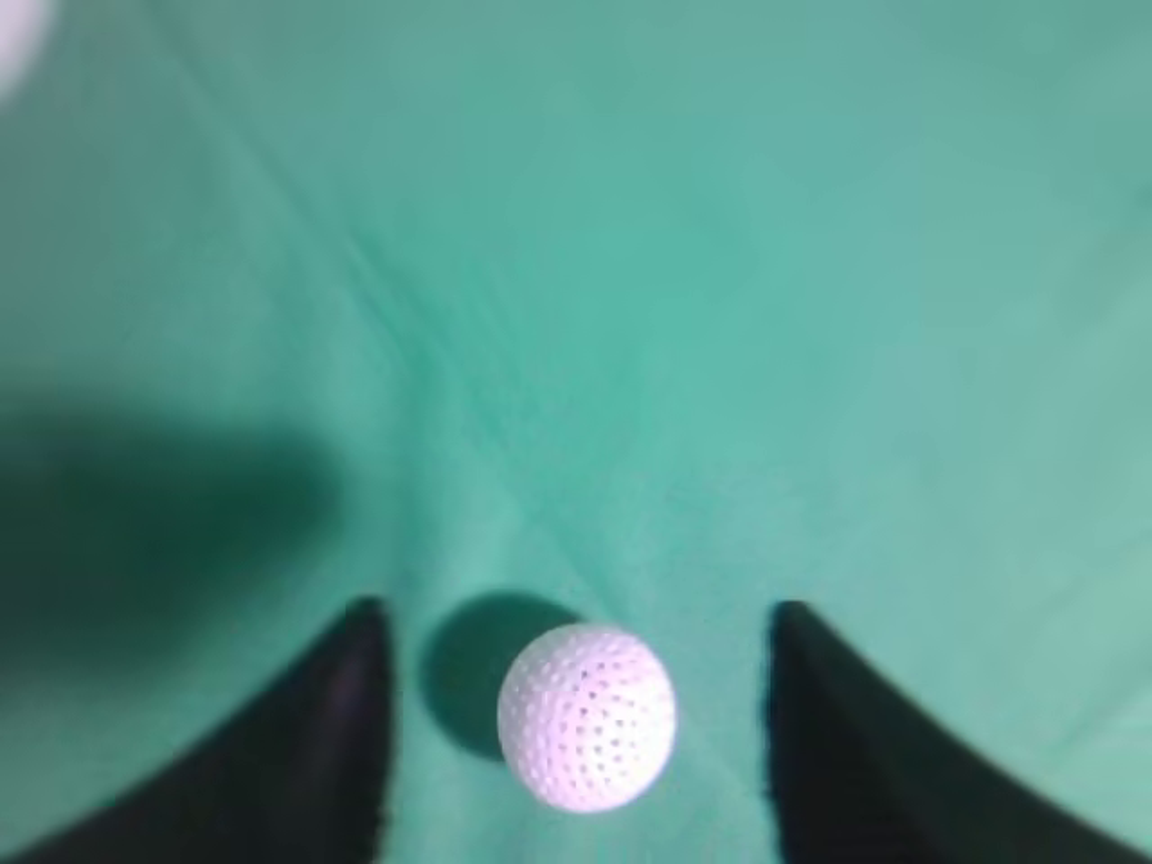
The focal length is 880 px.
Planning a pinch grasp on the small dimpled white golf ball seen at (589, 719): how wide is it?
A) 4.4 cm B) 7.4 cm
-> A
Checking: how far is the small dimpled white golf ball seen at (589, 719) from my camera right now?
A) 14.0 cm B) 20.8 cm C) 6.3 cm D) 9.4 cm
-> B
